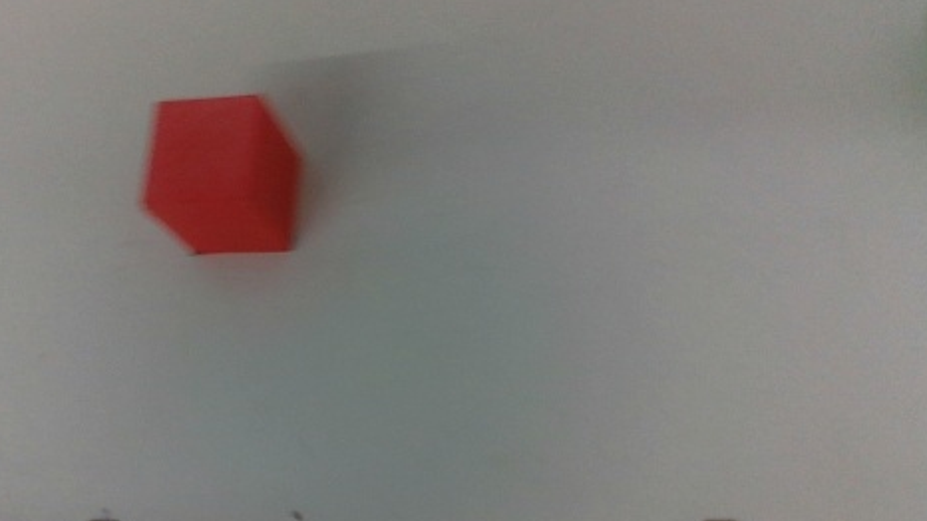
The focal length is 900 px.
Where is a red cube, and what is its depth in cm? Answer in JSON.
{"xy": [221, 189], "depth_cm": 36.3}
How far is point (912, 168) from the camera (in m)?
0.355
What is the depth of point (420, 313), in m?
0.387
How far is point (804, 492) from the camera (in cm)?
32.8
